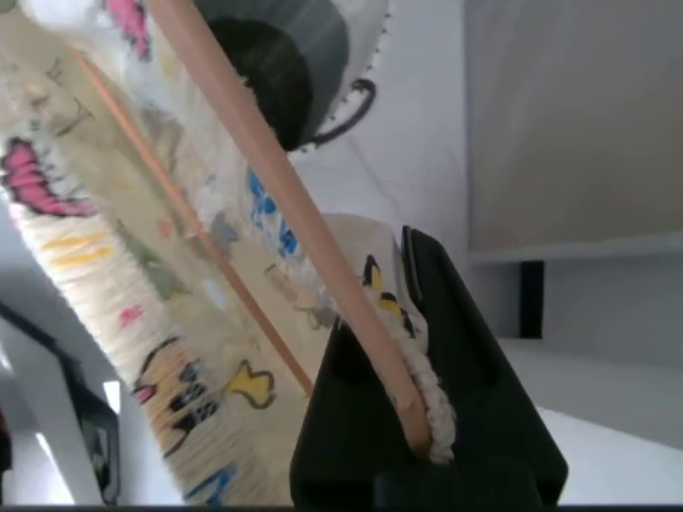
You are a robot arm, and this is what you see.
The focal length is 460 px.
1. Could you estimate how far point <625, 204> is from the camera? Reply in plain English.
The estimated depth of point <625, 204> from the camera is 94.9 cm.
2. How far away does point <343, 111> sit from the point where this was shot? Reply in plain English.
In camera coordinates, point <343, 111> has a depth of 69.6 cm.
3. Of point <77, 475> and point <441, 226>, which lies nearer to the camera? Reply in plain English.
From the camera's viewpoint, the closer of point <77, 475> and point <441, 226> is point <77, 475>.
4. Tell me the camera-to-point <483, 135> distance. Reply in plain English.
Point <483, 135> is at a depth of 129.2 cm.
